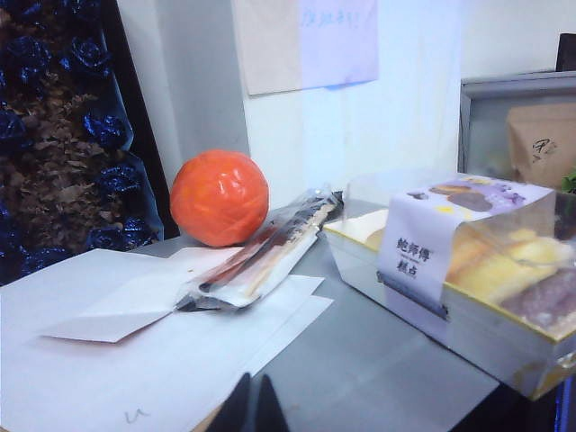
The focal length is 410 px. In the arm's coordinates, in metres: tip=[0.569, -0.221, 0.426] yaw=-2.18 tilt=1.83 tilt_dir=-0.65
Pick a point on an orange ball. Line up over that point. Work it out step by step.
Orange ball: pixel (221, 197)
Going straight down, the gripper lands: below the picture
Gap right in the picture ~ -0.043 m
Gap up in the picture ~ 0.204 m
Picture right, in the arm's axes = (cos(yaw), sin(yaw)) = (cos(-2.18), sin(-2.18)) = (-0.572, -0.820)
Picture up, in the arm's axes = (-sin(yaw), cos(yaw)) = (0.820, -0.572)
Move = gap right * picture right + gap up * picture up = -0.043 * (-0.572, -0.820) + 0.204 * (0.820, -0.572) = (0.192, -0.081) m
Target = tip + move = (0.569, -0.221) + (0.192, -0.081) = (0.761, -0.302) m
Length of the move = sqrt(0.192**2 + (-0.081)**2) = 0.208 m
Lined up before moving (within 0.02 m)? 0.208 >= 0.02, so no
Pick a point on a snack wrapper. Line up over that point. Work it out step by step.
Snack wrapper: pixel (262, 256)
Going straight down, the gripper lands: below the picture
Gap right in the picture ~ -0.019 m
Gap up in the picture ~ 0.182 m
Picture right, in the arm's axes = (cos(yaw), sin(yaw)) = (cos(-2.18), sin(-2.18)) = (-0.572, -0.820)
Picture up, in the arm's axes = (-sin(yaw), cos(yaw)) = (0.820, -0.572)
Move = gap right * picture right + gap up * picture up = -0.019 * (-0.572, -0.820) + 0.182 * (0.820, -0.572) = (0.160, -0.089) m
Target = tip + move = (0.569, -0.221) + (0.160, -0.089) = (0.729, -0.310) m
Length of the move = sqrt(0.160**2 + (-0.089)**2) = 0.183 m
Lined up before moving (within 0.02 m)? 0.183 >= 0.02, so no
